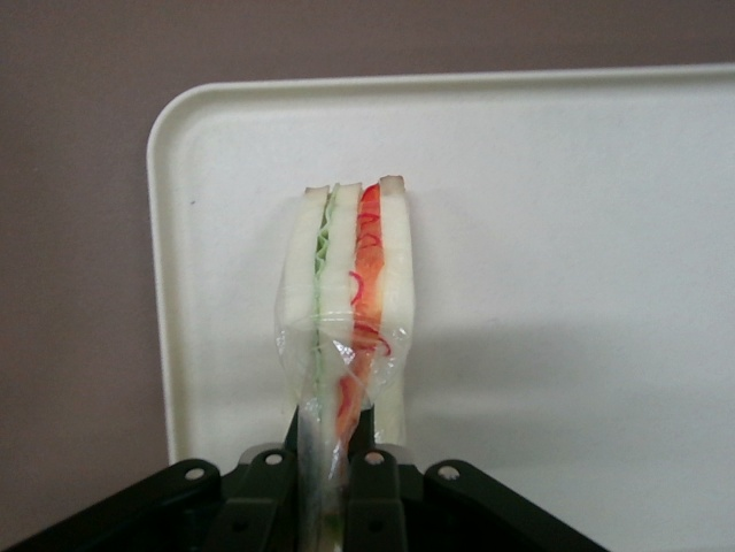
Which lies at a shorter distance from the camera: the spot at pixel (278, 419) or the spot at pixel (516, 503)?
The spot at pixel (516, 503)
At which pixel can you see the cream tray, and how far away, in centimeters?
(573, 230), 22.7 centimeters
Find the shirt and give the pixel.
No shirt visible
